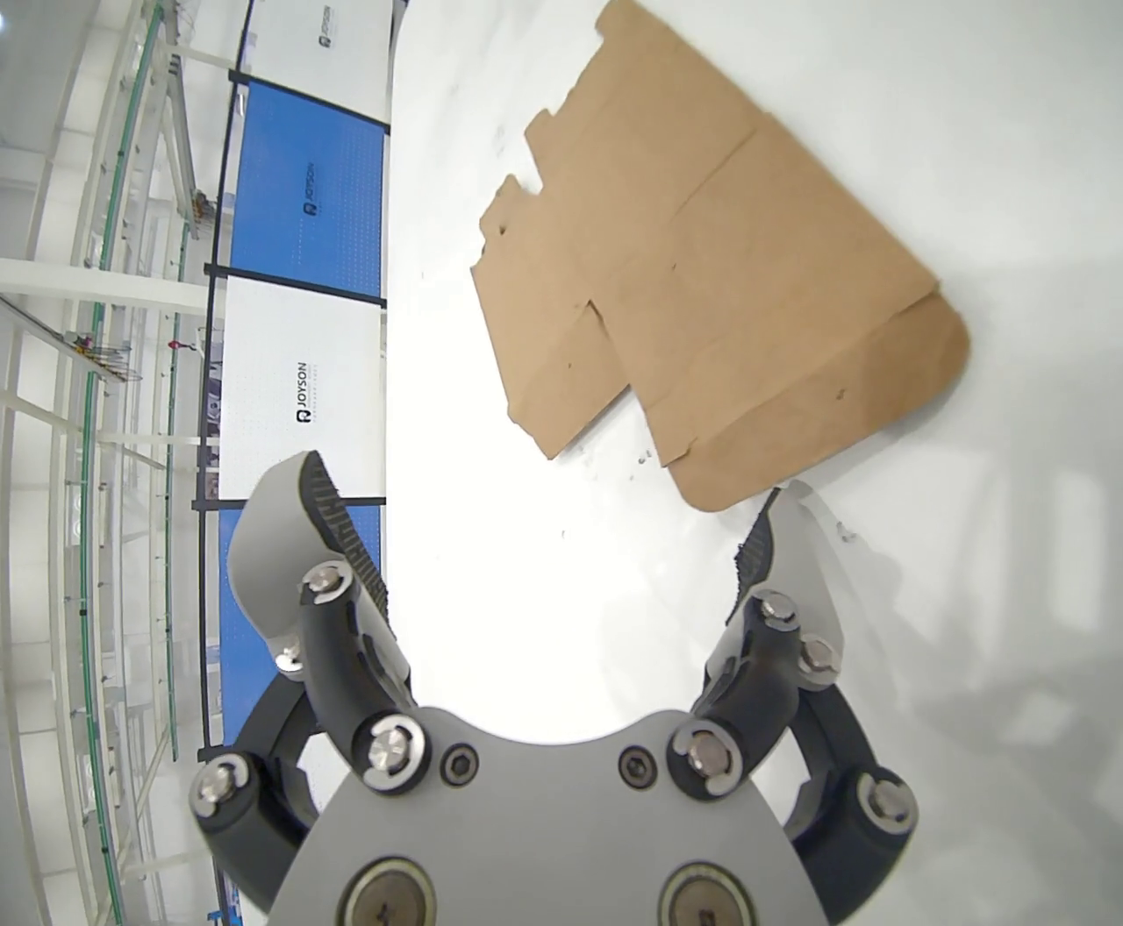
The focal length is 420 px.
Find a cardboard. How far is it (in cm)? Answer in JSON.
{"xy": [684, 259], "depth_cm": 14.3}
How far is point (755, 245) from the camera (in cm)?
12.3
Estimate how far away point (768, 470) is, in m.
0.116
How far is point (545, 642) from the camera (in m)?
0.225
